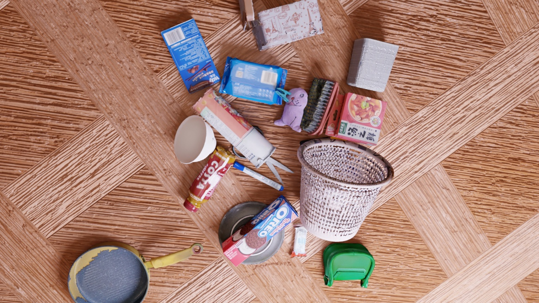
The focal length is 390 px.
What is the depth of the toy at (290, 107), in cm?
96.4
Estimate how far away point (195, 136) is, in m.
0.906
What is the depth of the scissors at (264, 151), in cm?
99.7
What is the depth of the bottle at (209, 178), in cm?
96.7
